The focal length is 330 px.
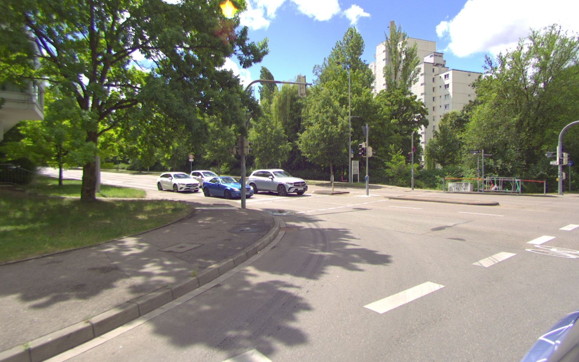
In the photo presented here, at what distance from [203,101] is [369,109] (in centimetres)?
2807

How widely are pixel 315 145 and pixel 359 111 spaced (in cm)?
790

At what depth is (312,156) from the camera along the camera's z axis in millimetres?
32275

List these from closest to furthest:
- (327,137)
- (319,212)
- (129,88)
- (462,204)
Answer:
1. (129,88)
2. (319,212)
3. (462,204)
4. (327,137)

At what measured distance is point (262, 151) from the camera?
37.1m

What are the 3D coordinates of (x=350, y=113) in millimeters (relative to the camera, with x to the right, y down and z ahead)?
(6564, -7018, 35867)

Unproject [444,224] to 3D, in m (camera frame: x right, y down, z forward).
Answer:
(4.63, 1.24, 10.14)

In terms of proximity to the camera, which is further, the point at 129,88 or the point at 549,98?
the point at 549,98

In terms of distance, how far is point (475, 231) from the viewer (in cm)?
890

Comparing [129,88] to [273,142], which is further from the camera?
[273,142]

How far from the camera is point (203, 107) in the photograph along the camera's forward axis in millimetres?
11344

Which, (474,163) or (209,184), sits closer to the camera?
(209,184)

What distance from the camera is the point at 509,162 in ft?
108

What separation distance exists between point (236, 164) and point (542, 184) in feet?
119

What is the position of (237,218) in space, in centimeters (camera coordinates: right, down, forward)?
(-157, 110, 1011)

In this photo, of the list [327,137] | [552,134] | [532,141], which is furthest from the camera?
[532,141]

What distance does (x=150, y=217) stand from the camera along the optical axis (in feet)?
29.9

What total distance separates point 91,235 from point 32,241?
1009 millimetres

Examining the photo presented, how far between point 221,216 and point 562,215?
11893mm

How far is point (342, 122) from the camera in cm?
2851

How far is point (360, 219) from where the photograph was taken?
10.9 metres

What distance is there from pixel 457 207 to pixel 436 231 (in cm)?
628

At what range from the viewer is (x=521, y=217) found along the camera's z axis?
1146cm
